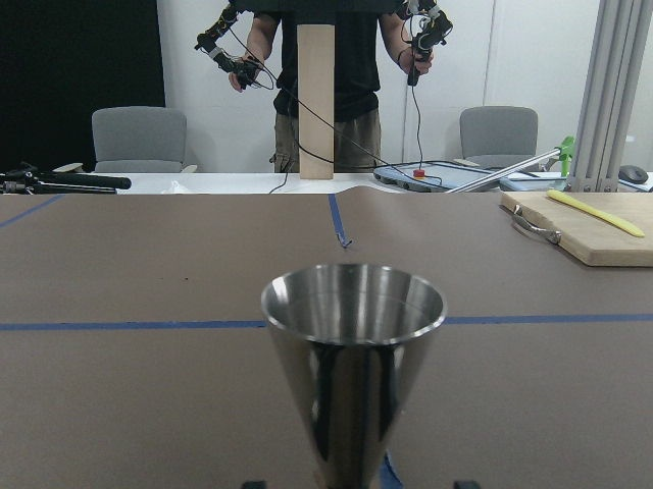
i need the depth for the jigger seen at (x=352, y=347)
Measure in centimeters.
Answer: Depth: 10.3 cm.
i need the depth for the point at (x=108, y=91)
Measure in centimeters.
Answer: Depth: 229.6 cm.
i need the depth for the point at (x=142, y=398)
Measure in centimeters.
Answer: Depth: 26.8 cm.
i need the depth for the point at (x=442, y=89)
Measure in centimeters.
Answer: Depth: 252.8 cm.
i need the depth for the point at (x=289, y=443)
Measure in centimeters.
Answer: Depth: 23.5 cm.
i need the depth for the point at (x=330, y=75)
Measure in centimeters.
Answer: Depth: 123.6 cm.
